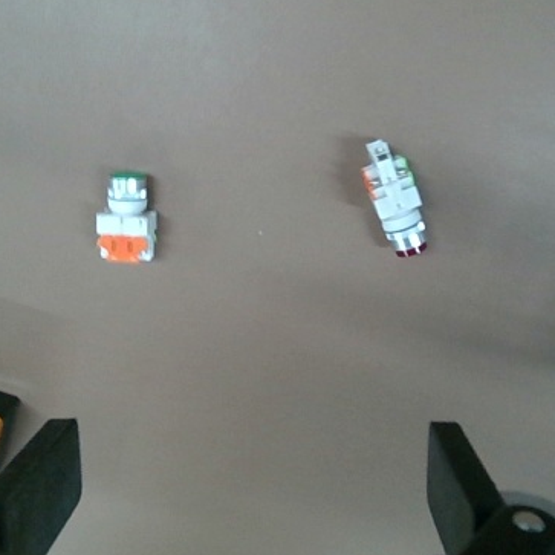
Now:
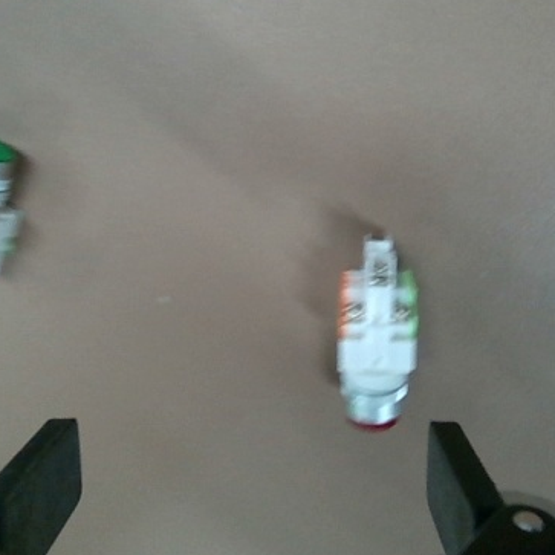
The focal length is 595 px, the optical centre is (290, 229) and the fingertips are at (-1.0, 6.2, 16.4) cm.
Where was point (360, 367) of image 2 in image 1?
[390, 214]
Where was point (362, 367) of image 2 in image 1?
[391, 213]
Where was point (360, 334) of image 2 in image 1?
[383, 193]
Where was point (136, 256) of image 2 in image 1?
[235, 212]
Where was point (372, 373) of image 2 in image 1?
[399, 216]
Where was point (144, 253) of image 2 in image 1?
[239, 208]
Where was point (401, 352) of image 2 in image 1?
[411, 194]
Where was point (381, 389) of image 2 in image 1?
[408, 224]
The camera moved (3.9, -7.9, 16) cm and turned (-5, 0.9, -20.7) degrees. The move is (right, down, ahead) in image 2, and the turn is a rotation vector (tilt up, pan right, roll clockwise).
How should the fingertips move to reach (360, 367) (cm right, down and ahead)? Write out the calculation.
Match in image 1: (390, 214)
Lens distortion: small
With the camera's turn undone = (390, 214) rotated by (5, -0.9, 20.7) degrees = (389, 198)
Disparity in y = 198 − 367 = -169 px
Pixels from centre = 198 − 229 = -31 px
Depth = (focal length × move down − pixels from centre × move ahead) ÷ disparity = (595 × (-7.9) − (-31) × 16) ÷ (-169) = (-4700.5 − (-496)) ÷ (-169) = -4204.5 ÷ (-169) = 24.9 cm
Right of the camera = (x − centre x) × depth ÷ focal length = (360 − 290) × 24.9 ÷ 595 = 2.9 cm
Down from the camera = (y − centre y) × depth ÷ focal length = (367 − 229) × 24.9 ÷ 595 = 5.8 cm
From the fingertips = (right, down, depth) − fingertips = (2.9, 5.8, 24.9) − (-1.0, 6.2, 16.4) = (3.9, -0.4, 8.5) cm
Is that point where the fingertips would close? no
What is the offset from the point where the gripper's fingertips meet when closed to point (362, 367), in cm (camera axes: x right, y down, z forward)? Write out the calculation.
Match in image 1: (391, 213)
Lens distortion: small
With the camera's turn undone = (391, 213) rotated by (5, -0.9, 20.7) degrees = (390, 197)
Disparity in y = 197 − 367 = -170 px
Pixels from centre = 197 − 229 = -32 px
Depth = (focal length × move down − pixels from centre × move ahead) ÷ disparity = (595 × (-7.9) − (-32) × 16) ÷ (-170) = (-4700.5 − (-512)) ÷ (-170) = -4188.5 ÷ (-170) = 24.6 cm
Right of the camera = (x − centre x) × depth ÷ focal length = (362 − 290) × 24.6 ÷ 595 = 3.0 cm
Down from the camera = (y − centre y) × depth ÷ focal length = (367 − 229) × 24.6 ÷ 595 = 5.7 cm
From the fingertips = (right, down, depth) − fingertips = (3.0, 5.7, 24.6) − (-1.0, 6.2, 16.4) = (4.0, -0.5, 8.2) cm
Is that point where the fingertips would close? no
